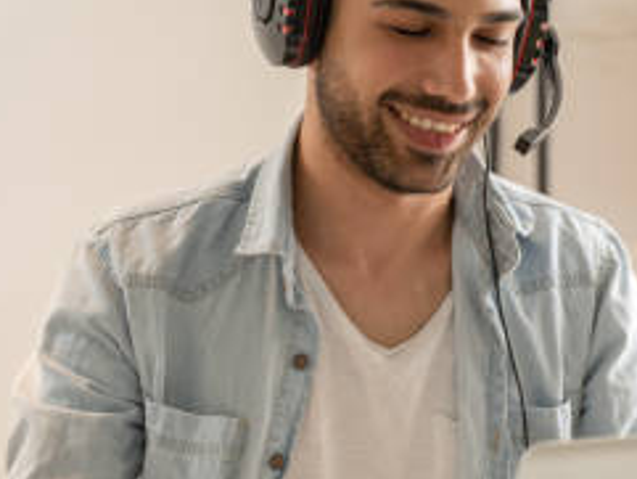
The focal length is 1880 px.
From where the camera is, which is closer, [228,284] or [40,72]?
[228,284]

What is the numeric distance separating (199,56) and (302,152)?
1.01 meters

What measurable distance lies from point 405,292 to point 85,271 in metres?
0.29

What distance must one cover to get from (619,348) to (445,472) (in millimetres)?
209

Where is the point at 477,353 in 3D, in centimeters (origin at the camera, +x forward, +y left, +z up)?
(169, -14, -10)

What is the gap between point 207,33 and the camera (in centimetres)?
277

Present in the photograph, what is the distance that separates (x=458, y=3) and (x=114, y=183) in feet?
4.07

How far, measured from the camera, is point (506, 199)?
176 centimetres

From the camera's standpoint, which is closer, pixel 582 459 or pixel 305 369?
pixel 582 459

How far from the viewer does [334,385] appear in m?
1.68

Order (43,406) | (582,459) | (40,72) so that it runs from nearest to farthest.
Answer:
1. (582,459)
2. (43,406)
3. (40,72)

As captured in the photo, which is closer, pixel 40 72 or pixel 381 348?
pixel 381 348

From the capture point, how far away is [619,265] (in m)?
1.77

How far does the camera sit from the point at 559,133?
285cm

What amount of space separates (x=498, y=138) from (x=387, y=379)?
104cm

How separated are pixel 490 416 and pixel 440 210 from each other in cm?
21

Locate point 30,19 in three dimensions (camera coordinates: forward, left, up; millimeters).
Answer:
(2741, 415, 316)

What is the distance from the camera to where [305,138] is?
5.85 ft

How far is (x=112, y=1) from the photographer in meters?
2.76

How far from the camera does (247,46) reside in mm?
2768

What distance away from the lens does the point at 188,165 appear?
2772mm

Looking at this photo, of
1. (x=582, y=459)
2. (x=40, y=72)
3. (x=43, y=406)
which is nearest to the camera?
(x=582, y=459)

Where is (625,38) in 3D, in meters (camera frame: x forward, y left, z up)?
(2.85, -0.47, 0.31)
